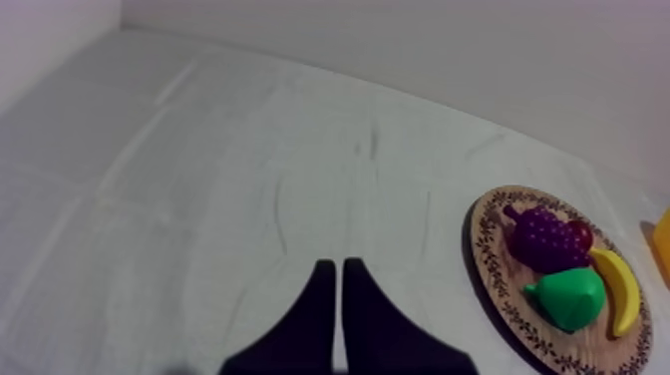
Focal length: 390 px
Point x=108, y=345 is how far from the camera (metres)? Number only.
0.240
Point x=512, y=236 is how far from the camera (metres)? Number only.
0.421
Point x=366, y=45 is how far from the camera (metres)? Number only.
0.632
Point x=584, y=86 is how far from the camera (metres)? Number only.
0.615
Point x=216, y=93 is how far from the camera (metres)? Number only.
0.513
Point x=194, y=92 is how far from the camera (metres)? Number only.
0.502
